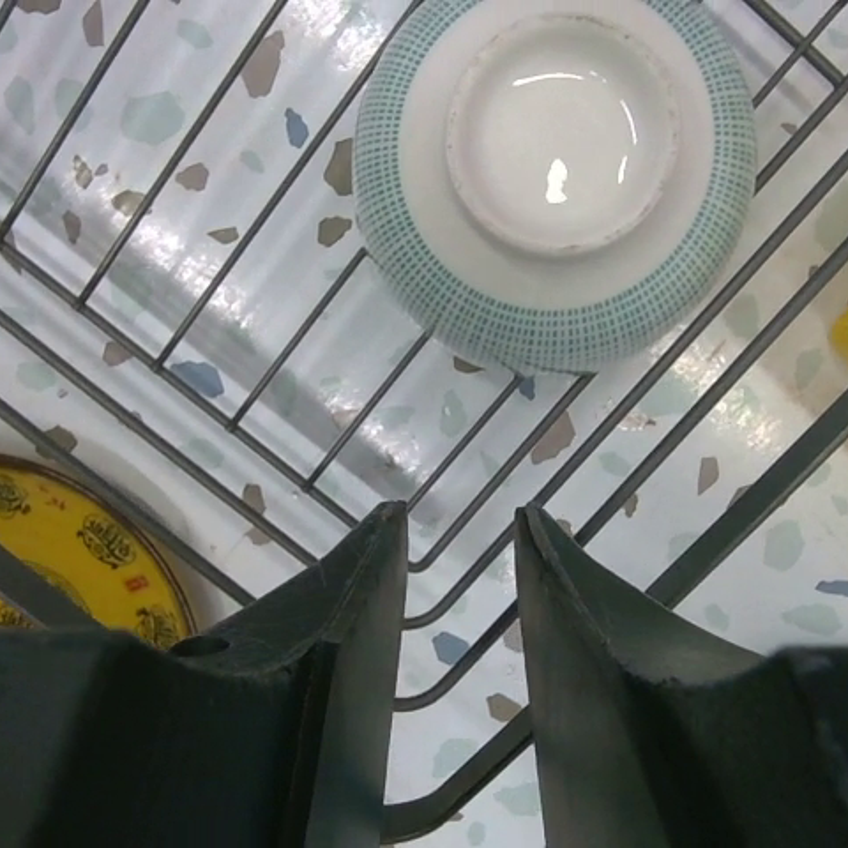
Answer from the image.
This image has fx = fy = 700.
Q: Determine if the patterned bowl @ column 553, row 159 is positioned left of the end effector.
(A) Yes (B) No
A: (B) No
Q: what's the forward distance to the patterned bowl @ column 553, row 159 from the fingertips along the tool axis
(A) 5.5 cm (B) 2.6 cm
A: (A) 5.5 cm
